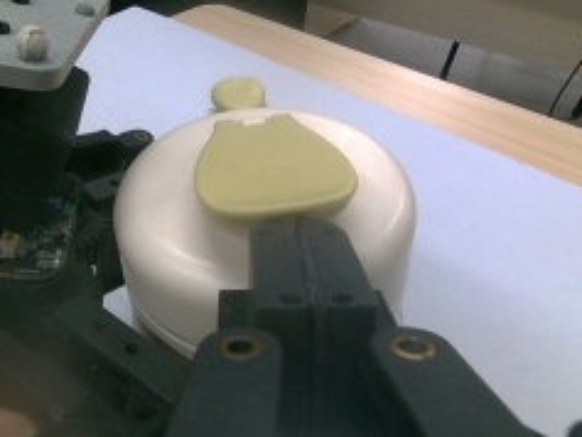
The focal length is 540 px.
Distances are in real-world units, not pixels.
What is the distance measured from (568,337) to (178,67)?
331mm

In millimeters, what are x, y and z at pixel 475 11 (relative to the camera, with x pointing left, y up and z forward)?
(-466, 529, 1410)

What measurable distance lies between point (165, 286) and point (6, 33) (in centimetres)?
5.6

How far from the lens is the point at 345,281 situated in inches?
3.26

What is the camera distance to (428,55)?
195.4 centimetres

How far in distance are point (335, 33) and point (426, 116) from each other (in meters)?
1.795

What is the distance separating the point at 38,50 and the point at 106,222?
77mm

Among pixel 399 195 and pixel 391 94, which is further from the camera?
pixel 391 94

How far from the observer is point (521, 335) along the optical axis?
0.244 m

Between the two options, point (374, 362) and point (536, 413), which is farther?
point (536, 413)

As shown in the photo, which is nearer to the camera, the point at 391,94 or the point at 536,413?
the point at 536,413

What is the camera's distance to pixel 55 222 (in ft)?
0.432

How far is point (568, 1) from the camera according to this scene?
4.190 ft

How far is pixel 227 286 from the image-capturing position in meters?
0.096

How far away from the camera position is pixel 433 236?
11.40 inches

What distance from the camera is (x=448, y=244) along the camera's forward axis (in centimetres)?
28.6

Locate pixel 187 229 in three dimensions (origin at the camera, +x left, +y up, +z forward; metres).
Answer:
(0.020, -0.002, 0.103)

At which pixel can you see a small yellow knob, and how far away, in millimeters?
(239, 94), 174 millimeters
